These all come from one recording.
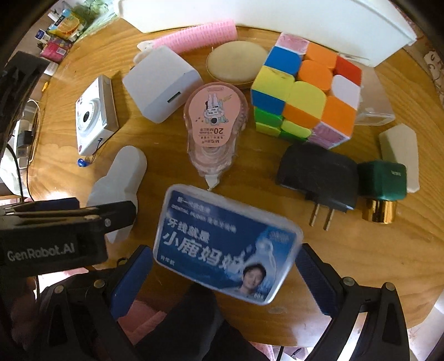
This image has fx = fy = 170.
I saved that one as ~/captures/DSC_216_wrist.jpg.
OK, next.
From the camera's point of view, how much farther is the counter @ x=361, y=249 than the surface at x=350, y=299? 6.1 centimeters
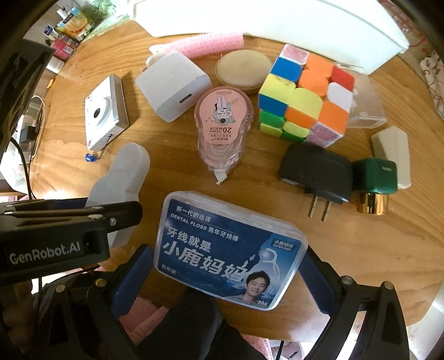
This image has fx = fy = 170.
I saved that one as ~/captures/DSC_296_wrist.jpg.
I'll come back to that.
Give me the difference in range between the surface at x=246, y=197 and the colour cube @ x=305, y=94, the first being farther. 5.8 centimeters
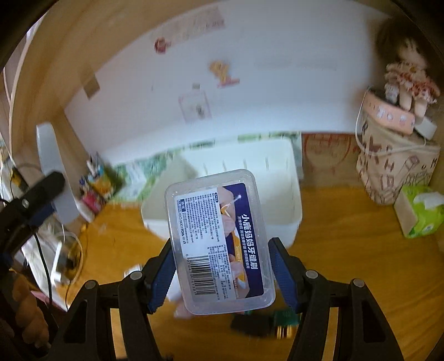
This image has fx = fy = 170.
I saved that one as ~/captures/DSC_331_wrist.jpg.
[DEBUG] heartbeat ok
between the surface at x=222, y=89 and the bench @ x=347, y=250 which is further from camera the surface at x=222, y=89
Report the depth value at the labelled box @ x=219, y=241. 9.2 centimeters
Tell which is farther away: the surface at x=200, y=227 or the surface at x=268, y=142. the surface at x=268, y=142
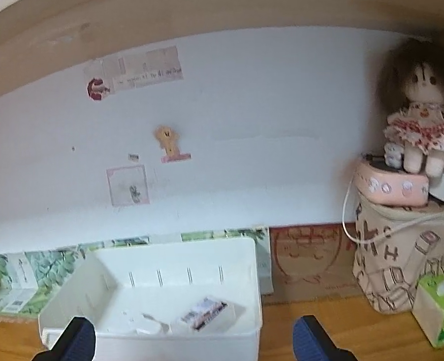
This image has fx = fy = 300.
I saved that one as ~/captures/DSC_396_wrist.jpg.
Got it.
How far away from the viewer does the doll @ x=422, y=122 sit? 36.7 centimeters
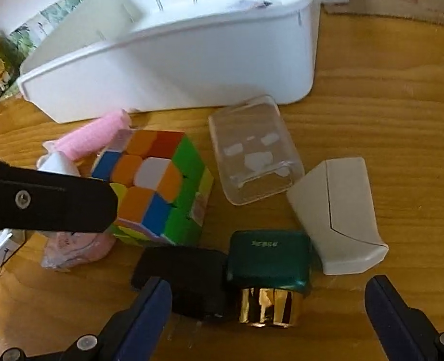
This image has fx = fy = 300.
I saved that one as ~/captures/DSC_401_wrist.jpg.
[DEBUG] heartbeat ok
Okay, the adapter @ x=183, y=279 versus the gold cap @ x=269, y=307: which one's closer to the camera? the gold cap
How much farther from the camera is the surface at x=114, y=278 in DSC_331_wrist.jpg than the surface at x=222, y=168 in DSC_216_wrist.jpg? 21.2 centimeters
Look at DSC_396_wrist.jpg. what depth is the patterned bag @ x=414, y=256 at 36.7 centimeters
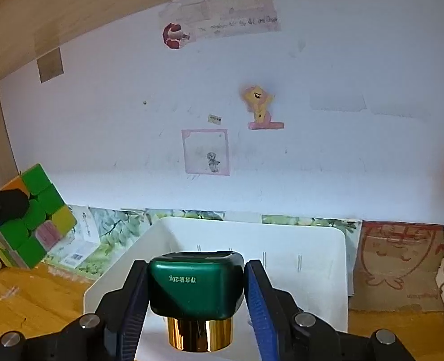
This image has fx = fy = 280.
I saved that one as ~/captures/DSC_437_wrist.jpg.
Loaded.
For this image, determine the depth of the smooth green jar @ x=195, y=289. 9.7 centimeters
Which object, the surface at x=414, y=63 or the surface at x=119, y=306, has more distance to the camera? the surface at x=414, y=63
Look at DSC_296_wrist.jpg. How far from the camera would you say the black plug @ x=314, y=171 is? 10.6 centimeters
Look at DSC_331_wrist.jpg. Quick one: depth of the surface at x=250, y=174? 9.9 centimeters
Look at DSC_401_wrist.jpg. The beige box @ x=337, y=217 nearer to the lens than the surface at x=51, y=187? nope
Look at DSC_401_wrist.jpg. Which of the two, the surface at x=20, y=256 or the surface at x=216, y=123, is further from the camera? the surface at x=20, y=256
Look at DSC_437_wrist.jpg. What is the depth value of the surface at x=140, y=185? 47.4 centimeters
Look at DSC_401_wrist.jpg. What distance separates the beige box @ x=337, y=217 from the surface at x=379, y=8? 27.4 centimeters
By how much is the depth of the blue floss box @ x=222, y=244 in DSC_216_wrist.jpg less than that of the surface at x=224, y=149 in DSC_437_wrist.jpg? 30.7 centimeters
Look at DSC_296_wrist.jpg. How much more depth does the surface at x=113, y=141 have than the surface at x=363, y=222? 3.6 centimeters
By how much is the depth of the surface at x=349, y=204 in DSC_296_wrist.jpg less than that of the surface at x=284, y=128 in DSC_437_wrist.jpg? 24.1 centimeters
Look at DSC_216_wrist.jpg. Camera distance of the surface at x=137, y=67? 10.2 centimeters
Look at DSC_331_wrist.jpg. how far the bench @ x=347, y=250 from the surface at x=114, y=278 51.2 centimeters
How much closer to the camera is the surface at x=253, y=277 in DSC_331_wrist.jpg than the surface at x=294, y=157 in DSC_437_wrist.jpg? 28.7 centimeters
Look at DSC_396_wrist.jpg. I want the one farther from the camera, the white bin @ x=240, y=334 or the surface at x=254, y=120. the surface at x=254, y=120
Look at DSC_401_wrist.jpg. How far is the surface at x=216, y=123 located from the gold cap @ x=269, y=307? 12.1 centimeters
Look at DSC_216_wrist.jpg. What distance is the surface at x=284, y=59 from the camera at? 6.4 centimeters
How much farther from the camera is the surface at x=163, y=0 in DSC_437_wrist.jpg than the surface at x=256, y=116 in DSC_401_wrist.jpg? 14.0 centimeters
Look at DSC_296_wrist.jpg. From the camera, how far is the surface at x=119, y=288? 6.1 centimeters
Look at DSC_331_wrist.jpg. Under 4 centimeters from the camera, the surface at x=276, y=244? nope
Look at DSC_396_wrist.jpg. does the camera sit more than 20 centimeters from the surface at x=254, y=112 yep
